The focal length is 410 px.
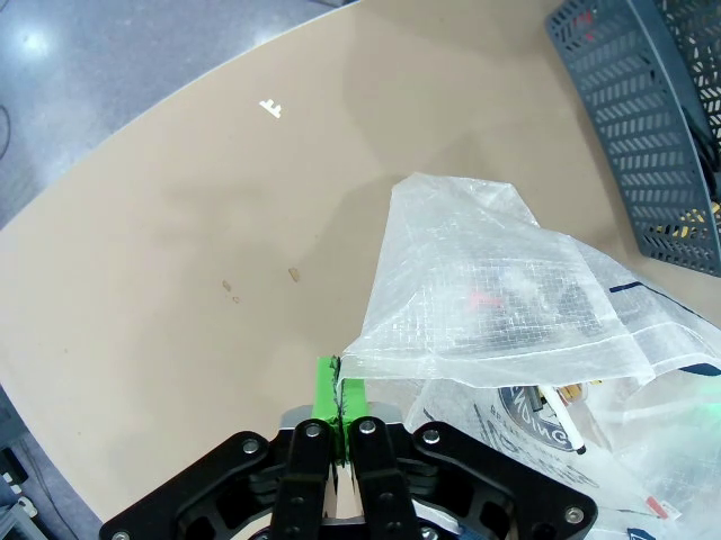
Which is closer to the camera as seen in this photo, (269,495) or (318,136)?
(269,495)

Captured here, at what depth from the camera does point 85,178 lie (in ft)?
1.001

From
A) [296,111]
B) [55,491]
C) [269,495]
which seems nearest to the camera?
[269,495]

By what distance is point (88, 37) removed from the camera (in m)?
1.005

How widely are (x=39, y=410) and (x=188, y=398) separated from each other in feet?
0.647

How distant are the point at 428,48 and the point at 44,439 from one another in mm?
569

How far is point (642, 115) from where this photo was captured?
252mm

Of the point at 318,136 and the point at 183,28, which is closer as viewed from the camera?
the point at 318,136

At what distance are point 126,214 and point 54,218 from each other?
85mm

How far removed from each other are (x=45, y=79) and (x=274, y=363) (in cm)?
146.3

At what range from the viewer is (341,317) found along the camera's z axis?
1.130 ft

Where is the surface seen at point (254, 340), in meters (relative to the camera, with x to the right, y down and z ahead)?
(-0.091, 0.056, 0.341)

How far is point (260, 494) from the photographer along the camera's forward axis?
9.8 centimetres

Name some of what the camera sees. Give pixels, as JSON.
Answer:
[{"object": "bag", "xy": [507, 303]}]

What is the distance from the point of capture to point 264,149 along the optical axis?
31.7 cm

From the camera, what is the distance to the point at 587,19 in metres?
0.247

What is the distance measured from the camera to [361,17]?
304mm

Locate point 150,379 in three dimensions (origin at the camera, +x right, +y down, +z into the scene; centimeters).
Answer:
(-19.6, 9.8, 33.8)
